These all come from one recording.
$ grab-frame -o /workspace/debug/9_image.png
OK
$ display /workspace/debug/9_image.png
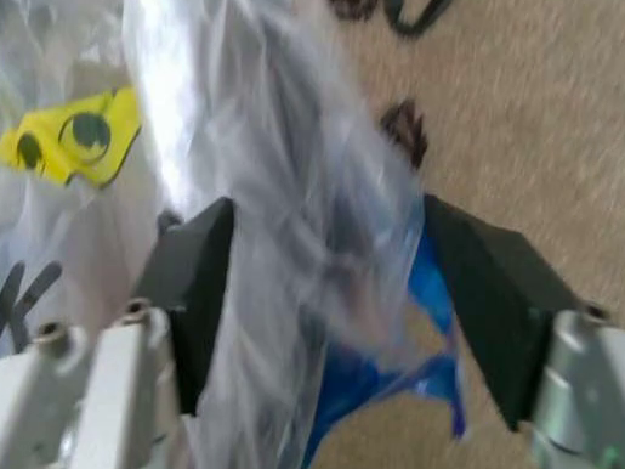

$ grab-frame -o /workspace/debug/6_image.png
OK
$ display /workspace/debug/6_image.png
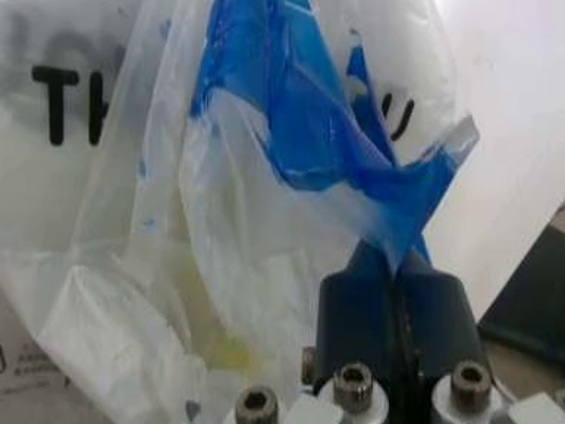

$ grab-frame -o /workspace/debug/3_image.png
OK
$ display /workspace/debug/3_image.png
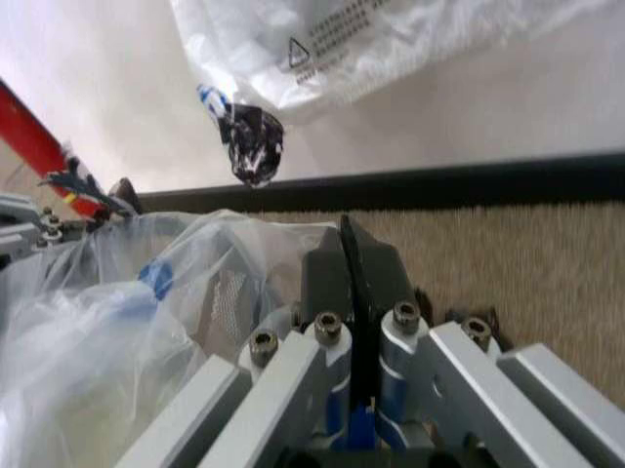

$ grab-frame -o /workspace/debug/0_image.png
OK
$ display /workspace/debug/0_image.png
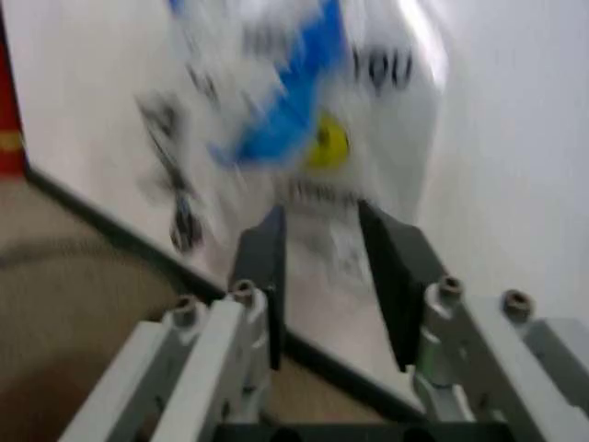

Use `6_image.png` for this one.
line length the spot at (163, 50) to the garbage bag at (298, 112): 14 cm
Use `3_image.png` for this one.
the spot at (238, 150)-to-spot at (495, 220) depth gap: 6 cm
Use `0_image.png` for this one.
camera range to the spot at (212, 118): 46 cm
